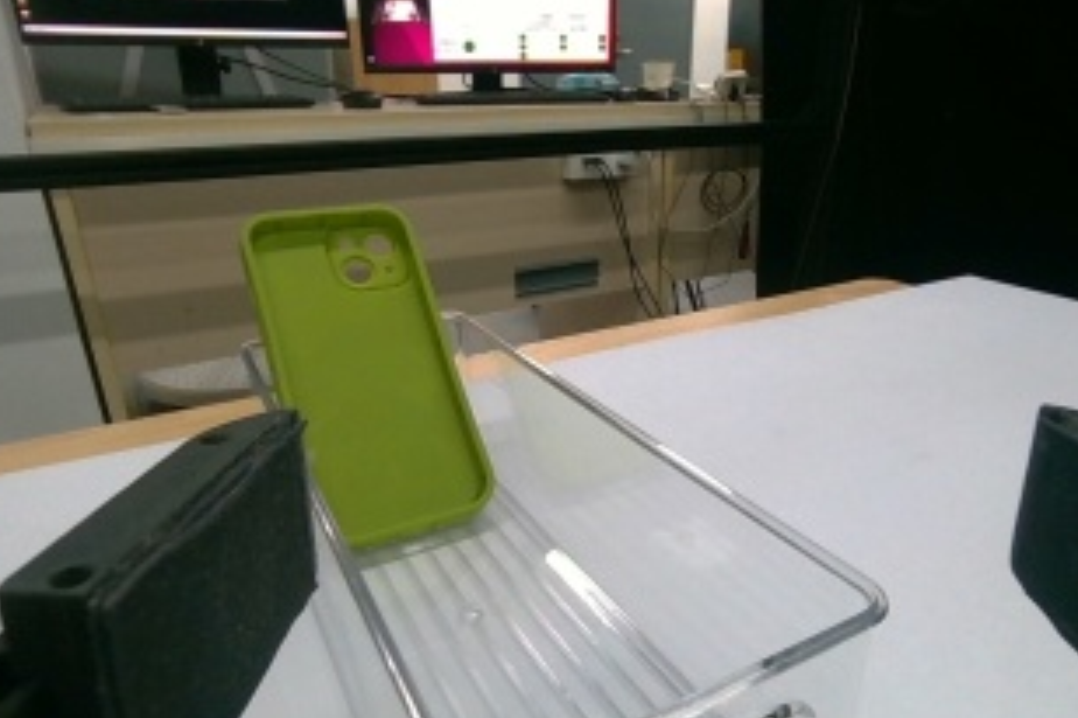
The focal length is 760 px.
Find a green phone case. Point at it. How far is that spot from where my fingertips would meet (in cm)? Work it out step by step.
Where the fingertips would meet: at (644, 441), depth: about 11.4 cm
Green phone case: at (365, 380), depth: about 32.8 cm
Ahead = object depth - fingertip depth = 32.8 - 11.4 = 21.4 cm
Right of the fingertips: about -10.2 cm
Down from the fingertips: about -1.2 cm
Straight-line distance = sqrt(ahead^2 + right^2 + down^2) = sqrt(21.4^2 + (-10.2)^2 + (-1.2)^2) = 23.7 cm
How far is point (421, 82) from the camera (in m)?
1.891
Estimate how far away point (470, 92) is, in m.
1.907
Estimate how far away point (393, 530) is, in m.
0.304
